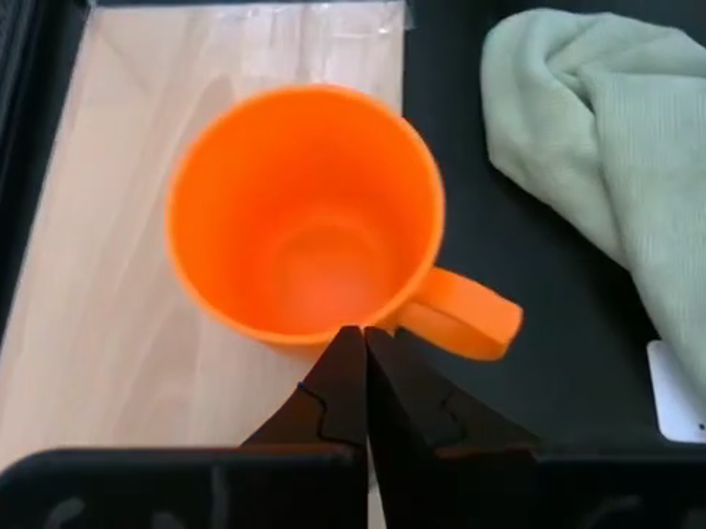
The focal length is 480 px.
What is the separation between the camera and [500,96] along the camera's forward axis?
0.964ft

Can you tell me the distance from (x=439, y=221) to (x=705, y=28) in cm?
30.8

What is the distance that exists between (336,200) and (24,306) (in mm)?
174

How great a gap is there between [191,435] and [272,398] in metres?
0.042

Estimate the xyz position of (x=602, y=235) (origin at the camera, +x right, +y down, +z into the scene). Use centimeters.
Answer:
(13.6, -1.6, 26.9)

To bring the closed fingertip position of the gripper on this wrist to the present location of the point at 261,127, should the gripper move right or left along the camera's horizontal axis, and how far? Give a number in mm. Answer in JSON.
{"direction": "left", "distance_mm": 35}

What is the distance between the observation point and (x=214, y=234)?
0.561 ft

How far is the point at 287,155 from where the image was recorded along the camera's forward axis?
7.25 inches

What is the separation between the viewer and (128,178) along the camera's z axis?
0.842ft

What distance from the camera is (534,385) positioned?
0.263 metres

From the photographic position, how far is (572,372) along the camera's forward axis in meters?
0.264

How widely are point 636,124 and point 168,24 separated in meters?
0.274

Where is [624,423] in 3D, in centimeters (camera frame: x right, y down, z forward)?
(14.1, 8.3, 25.5)

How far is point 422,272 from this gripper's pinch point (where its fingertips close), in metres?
0.039

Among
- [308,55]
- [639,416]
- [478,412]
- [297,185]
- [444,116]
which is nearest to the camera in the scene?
[478,412]

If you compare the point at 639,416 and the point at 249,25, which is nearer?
the point at 639,416

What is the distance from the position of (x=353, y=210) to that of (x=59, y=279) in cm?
16.1

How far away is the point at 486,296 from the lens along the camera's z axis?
15.0cm

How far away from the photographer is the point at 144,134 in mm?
265

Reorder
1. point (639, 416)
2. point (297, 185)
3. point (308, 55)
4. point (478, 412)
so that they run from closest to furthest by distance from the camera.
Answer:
point (478, 412), point (297, 185), point (639, 416), point (308, 55)

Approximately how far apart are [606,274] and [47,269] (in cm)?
30.9

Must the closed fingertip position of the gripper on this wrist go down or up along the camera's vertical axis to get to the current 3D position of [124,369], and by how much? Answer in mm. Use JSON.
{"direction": "down", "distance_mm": 32}

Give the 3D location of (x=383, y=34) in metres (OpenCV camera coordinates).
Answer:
(0.017, -0.136, 0.283)

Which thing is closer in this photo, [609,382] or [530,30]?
[609,382]

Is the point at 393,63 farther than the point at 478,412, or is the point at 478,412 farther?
the point at 393,63

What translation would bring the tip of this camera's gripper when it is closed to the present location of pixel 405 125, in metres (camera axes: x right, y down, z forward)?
(0.014, -0.065, 0.045)

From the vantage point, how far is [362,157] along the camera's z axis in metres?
0.183
